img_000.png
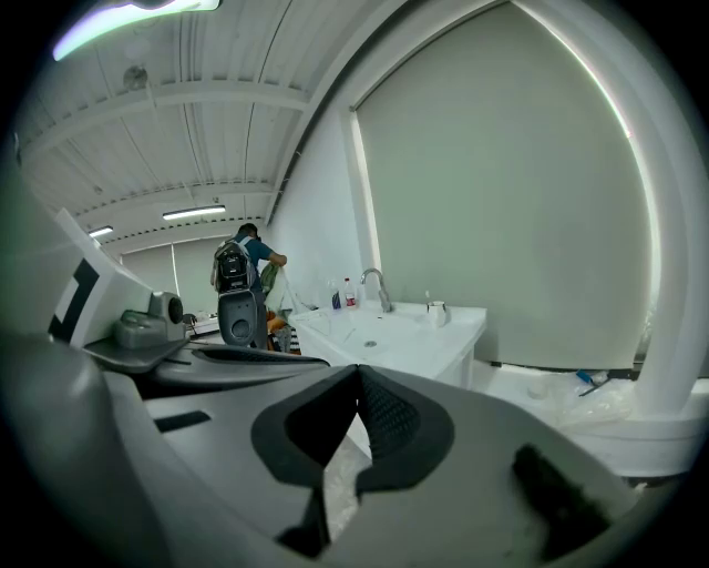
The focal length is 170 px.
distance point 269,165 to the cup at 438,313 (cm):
313.2
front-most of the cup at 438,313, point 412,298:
cup at 438,313
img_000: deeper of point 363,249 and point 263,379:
point 363,249
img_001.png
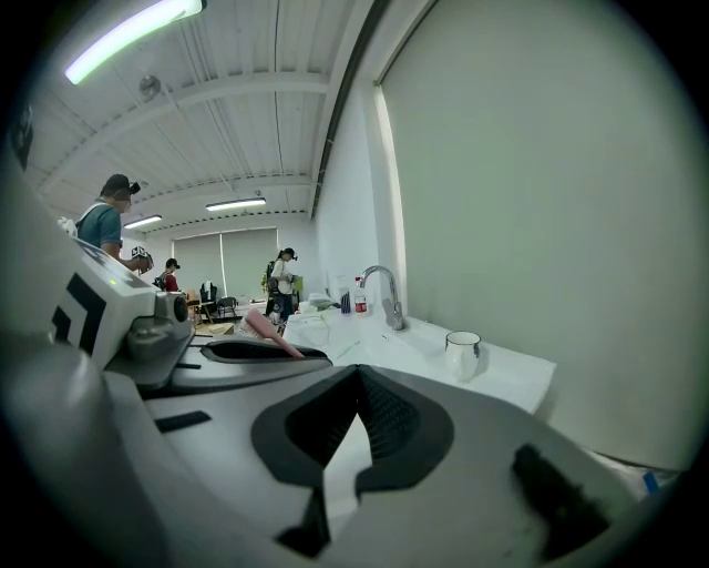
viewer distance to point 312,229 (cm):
423.3
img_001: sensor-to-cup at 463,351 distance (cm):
28.7
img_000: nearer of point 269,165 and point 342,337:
point 342,337
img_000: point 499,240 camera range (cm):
60.9
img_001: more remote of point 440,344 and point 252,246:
point 252,246
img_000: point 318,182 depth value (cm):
156.1
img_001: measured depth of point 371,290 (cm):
100.4
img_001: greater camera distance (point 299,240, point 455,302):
point 299,240
